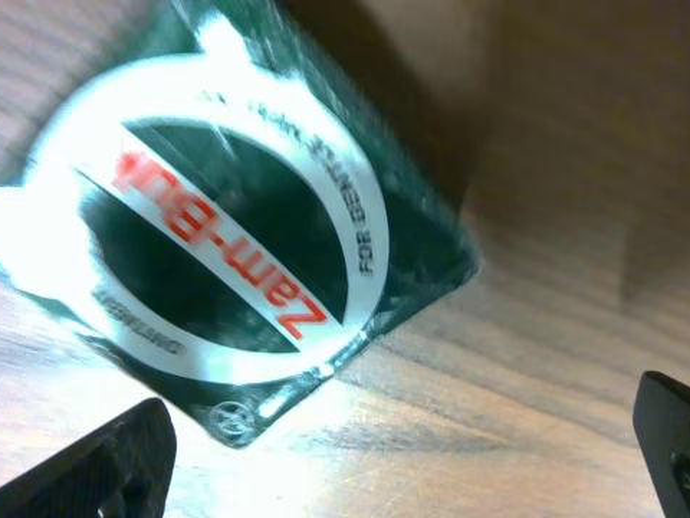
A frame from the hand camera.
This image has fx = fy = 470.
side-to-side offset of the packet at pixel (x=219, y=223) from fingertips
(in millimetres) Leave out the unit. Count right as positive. -27
